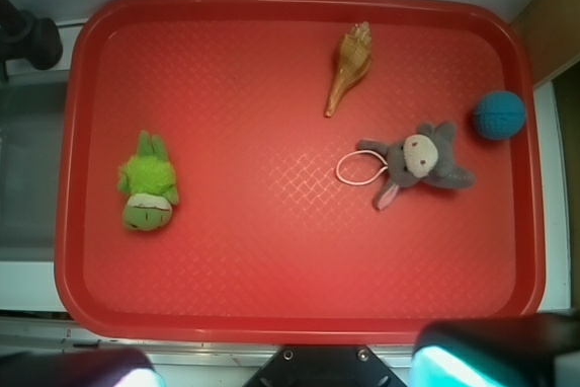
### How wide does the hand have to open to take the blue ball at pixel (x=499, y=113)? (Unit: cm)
I'd put it at 4.3 cm.

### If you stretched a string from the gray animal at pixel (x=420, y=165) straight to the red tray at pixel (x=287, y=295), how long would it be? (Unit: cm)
Close to 15.3 cm.

